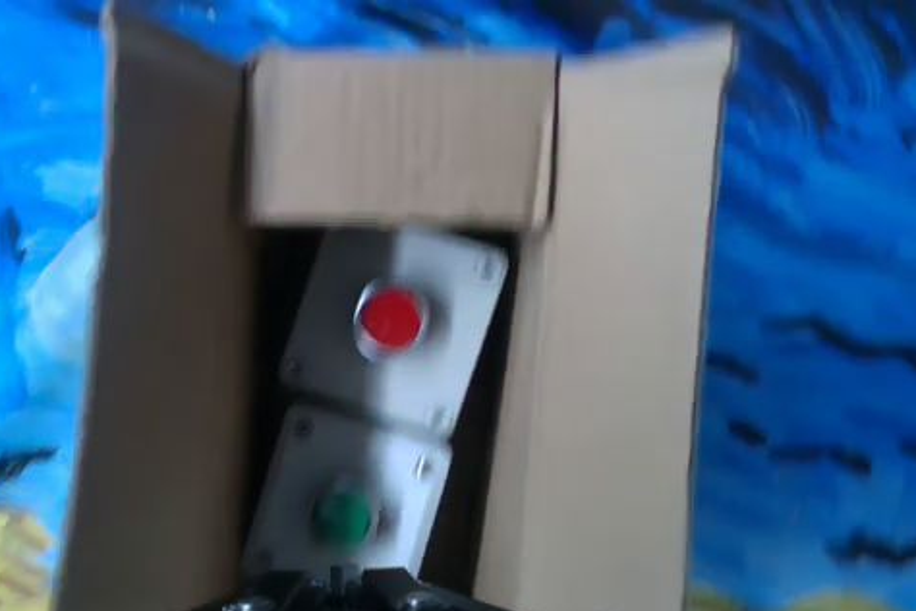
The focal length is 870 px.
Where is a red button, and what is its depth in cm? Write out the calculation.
Location: (391, 316)
Edges: (371, 295), (414, 339)
Size in the image = sqrt((414 - 371)^2 + (339 - 295)^2) = 62 px
Real size: about 2.3 cm
Depth = focal length * real size / size in the image = 870 * 2.3 / 62 = 32.3 cm
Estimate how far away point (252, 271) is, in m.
0.330
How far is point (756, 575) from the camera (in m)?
0.413
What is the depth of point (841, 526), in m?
0.413
